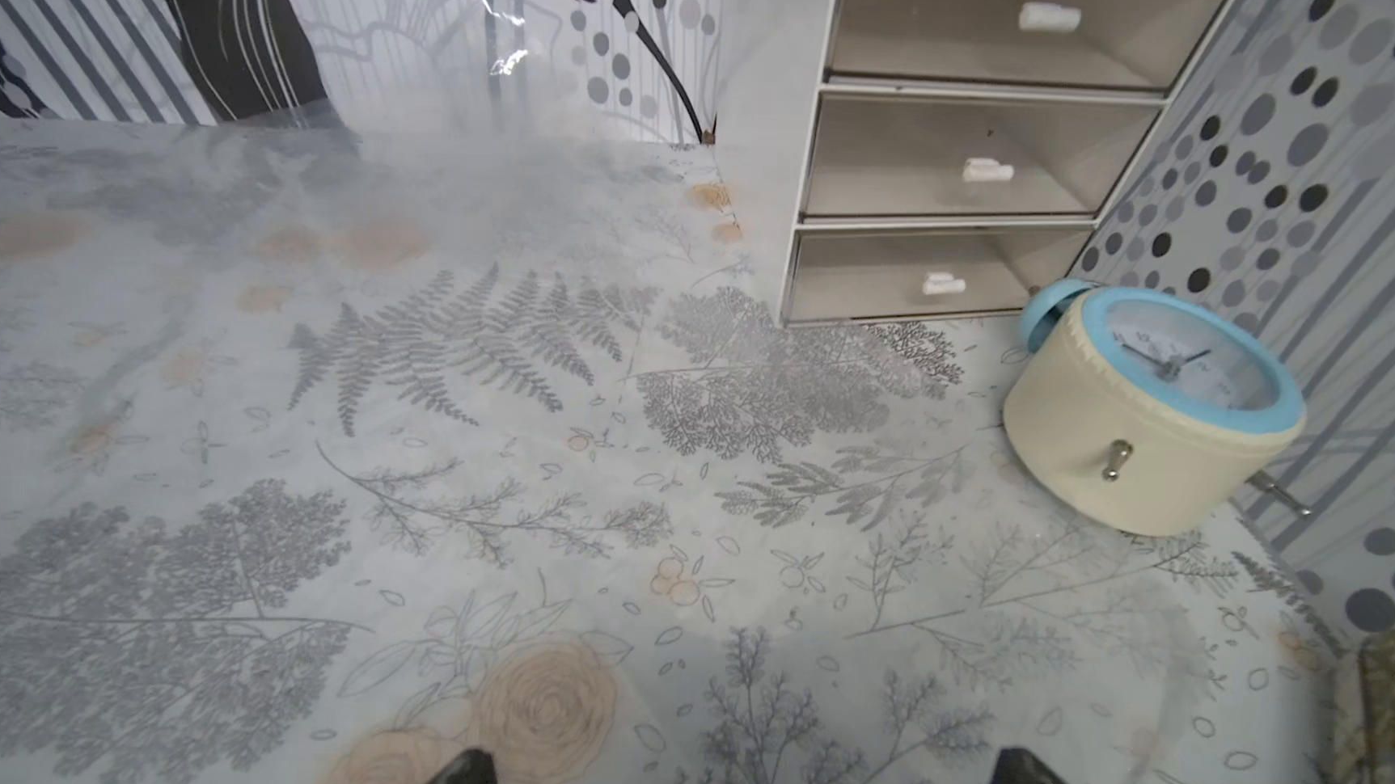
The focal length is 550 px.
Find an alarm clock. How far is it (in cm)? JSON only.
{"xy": [1152, 406], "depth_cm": 17.8}
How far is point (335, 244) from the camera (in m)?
0.267
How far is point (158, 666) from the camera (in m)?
0.150
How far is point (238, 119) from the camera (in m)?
0.353
